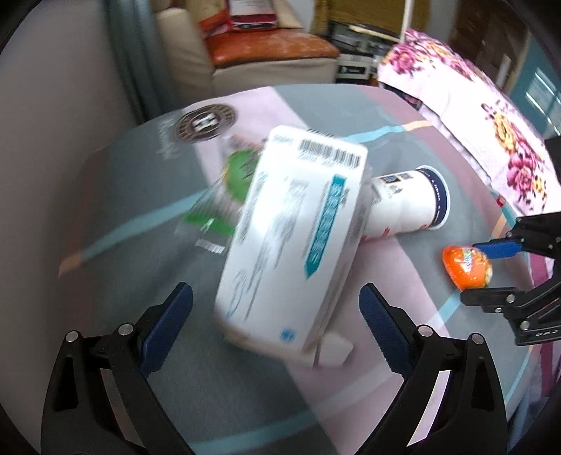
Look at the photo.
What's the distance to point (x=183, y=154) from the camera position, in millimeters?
214mm.
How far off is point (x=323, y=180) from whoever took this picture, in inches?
4.6in.
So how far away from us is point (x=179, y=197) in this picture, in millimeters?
186mm.
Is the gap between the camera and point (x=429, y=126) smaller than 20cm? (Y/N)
N.
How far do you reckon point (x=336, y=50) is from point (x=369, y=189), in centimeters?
111.2cm.
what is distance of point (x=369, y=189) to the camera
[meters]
0.123m.
